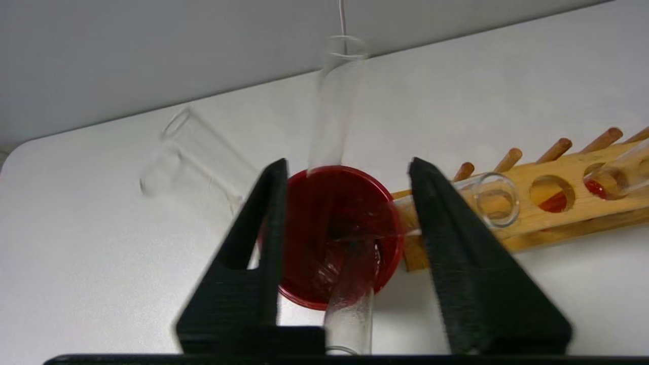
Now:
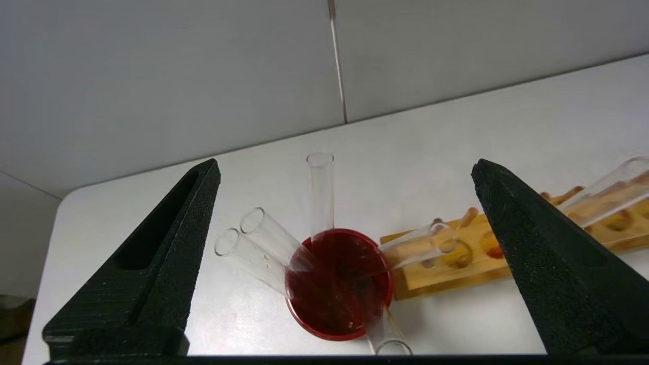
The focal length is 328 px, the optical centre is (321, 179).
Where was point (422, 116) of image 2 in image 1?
[439, 52]
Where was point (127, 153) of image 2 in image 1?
[77, 96]
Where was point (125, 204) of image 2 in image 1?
[80, 159]
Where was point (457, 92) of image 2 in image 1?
[482, 22]
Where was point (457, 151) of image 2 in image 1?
[482, 93]
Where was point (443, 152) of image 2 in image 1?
[465, 95]
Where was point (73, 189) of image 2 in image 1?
[19, 144]
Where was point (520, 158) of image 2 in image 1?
[562, 100]
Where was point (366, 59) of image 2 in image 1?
out of view
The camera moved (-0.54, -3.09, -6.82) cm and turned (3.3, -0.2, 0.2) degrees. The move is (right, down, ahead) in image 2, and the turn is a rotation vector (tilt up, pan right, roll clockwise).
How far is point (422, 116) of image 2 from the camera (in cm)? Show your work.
Match in image 1: (439, 52)
Lens distortion: small
Corrected for the turn = (439, 52) rotated by (-3.3, 0.2, -0.2) degrees = (437, 73)
Disparity in y = 73 - 116 = -43 px
Pixels from centre = 73 - 179 = -106 px
Depth = (focal length * move down - pixels from centre * move ahead) / disparity = (328 * (-3.09) - (-106) * (-6.82)) / (-43) = (-1013.52 - 722.92) / (-43) = -1736.44 / (-43) = 40.4 cm
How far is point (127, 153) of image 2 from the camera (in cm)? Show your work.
Match in image 1: (77, 96)
Lens distortion: small
Corrected for the turn = (77, 96) rotated by (-3.3, 0.2, -0.2) degrees = (82, 117)
Disparity in x = 82 - 127 = -45 px
Pixels from centre = 82 - 321 = -239 px
Depth = (focal length * move right - pixels from centre * move ahead) / disparity = (328 * (-0.54) - (-239) * (-6.82)) / (-45) = (-177.12 - 1629.98) / (-45) = -1807.1 / (-45) = 40.2 cm
